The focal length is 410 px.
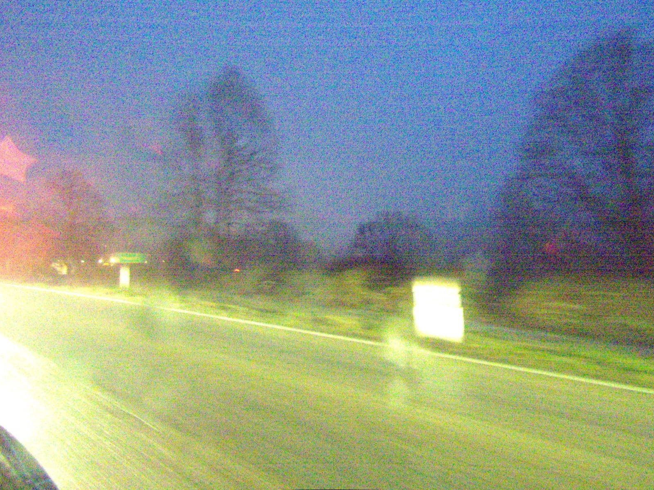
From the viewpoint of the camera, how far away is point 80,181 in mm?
65159

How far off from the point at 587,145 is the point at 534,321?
30.5 meters

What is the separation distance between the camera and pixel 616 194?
103 ft

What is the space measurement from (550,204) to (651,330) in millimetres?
34568

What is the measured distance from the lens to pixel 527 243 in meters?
32.2

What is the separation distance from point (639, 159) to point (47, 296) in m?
38.5

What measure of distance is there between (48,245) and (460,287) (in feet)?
231

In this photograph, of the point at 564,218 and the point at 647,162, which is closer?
the point at 647,162

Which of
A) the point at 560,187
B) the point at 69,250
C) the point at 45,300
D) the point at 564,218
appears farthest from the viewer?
the point at 69,250

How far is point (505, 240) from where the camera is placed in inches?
1383

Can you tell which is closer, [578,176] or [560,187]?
[578,176]

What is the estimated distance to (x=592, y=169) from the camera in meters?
30.7

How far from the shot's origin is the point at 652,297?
27.6ft

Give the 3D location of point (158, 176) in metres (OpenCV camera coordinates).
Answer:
(-9.41, -3.75, 23.04)

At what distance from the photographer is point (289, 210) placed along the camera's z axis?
2763 cm

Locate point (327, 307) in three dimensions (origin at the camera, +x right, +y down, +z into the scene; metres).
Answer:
(0.01, 1.85, 12.45)

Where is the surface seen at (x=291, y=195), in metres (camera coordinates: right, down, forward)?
(-2.16, -2.94, 24.97)

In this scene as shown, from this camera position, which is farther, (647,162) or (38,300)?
(647,162)

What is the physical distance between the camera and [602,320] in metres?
8.41

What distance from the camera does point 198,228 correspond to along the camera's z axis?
25.9 meters

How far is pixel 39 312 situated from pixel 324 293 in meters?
8.22

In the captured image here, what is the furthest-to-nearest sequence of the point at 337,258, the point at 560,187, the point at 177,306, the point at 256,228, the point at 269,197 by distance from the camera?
the point at 560,187 > the point at 256,228 > the point at 269,197 > the point at 337,258 > the point at 177,306

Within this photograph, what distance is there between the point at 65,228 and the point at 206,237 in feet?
159
